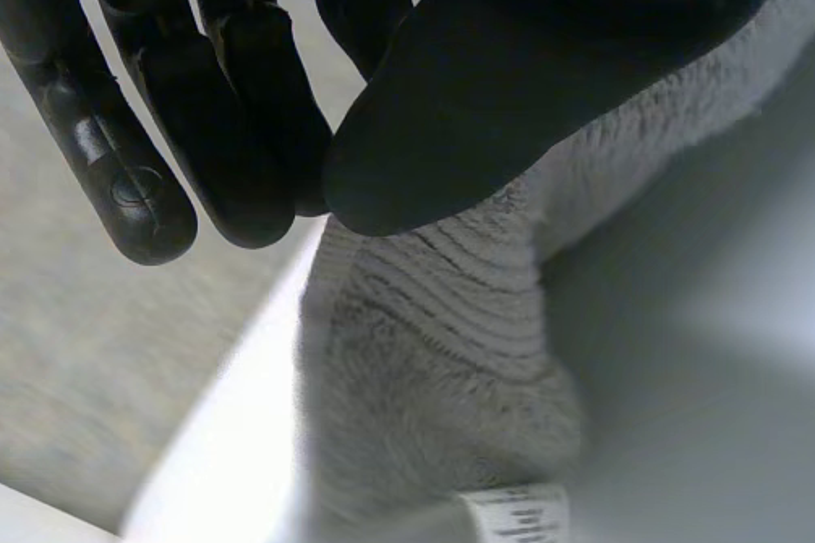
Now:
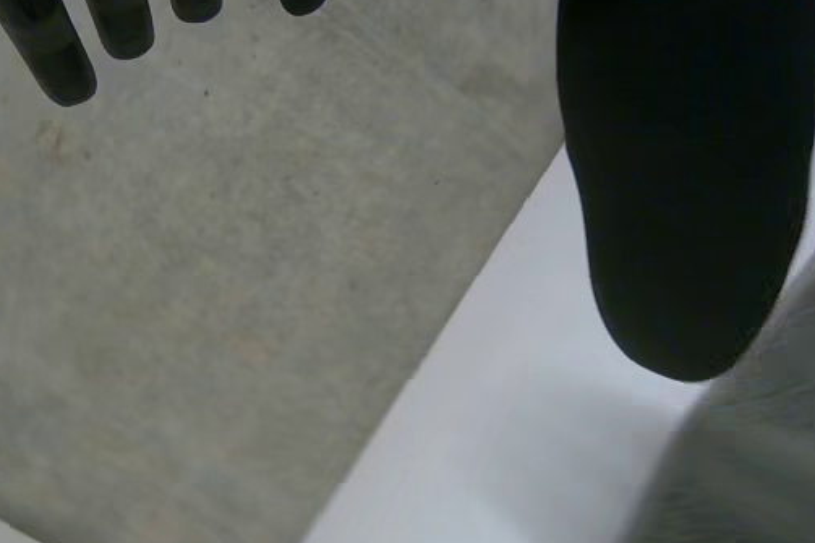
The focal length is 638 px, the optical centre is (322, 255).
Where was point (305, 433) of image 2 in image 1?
[176, 330]
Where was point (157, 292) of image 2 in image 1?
[18, 186]
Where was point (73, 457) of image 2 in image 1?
out of view
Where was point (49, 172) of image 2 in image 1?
out of view
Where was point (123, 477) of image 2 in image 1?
out of view
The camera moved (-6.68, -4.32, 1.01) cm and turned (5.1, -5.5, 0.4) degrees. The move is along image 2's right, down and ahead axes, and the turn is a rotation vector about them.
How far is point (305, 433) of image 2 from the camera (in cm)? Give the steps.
Match in image 1: (176, 330)
Lens distortion: small
Without the rotation = (176, 330) rotated by (-5.1, 5.5, -0.4) degrees = (238, 387)
Disparity in x = 238 - 305 = -67 px
Pixels from centre = 238 - 322 = -84 px
Depth = (focal length * move right - pixels from centre * move ahead) / disparity = (638 * (-6.68) - (-84) * 1.01) / (-67) = (-4261.84 - (-84.84)) / (-67) = -4177 / (-67) = 62.3 cm
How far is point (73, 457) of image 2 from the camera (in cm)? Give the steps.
Match in image 1: out of view, so can't triangulate
Depth: about 59.6 cm
